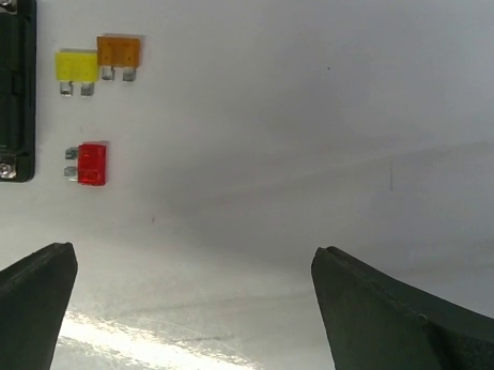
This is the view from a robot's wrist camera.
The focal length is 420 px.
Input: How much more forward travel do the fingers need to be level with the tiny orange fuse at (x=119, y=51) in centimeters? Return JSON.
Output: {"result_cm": 8.8}
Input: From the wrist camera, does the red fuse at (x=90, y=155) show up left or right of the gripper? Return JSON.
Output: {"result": "left"}
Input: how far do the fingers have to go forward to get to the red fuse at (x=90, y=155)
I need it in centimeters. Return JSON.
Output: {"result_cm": 5.7}
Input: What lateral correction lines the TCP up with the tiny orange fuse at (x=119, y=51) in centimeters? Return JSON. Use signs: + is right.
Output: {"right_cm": -3.1}
